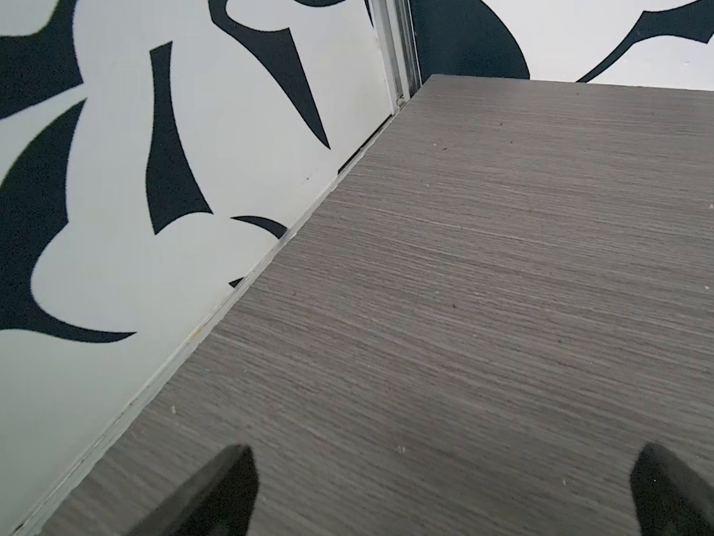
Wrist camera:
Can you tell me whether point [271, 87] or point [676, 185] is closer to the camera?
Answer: Point [676, 185].
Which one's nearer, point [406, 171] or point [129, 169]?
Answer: Point [129, 169].
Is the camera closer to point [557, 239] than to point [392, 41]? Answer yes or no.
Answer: Yes.
